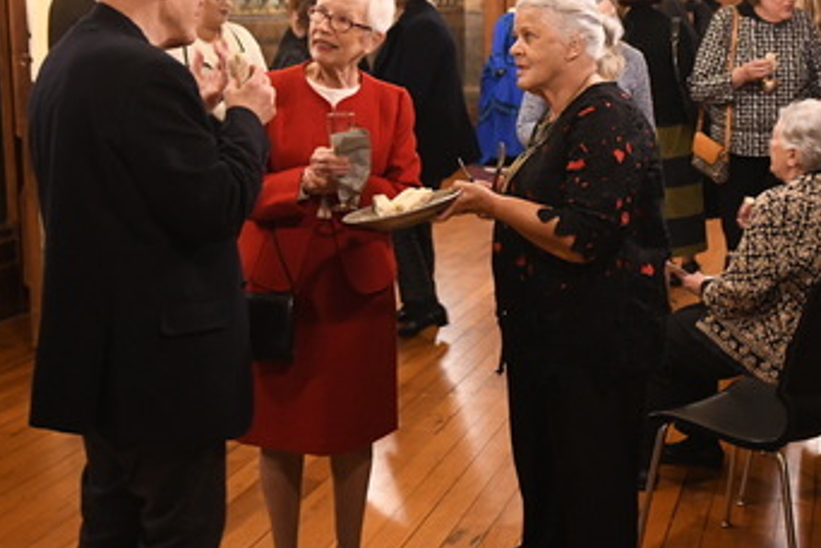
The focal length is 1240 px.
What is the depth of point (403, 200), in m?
3.061
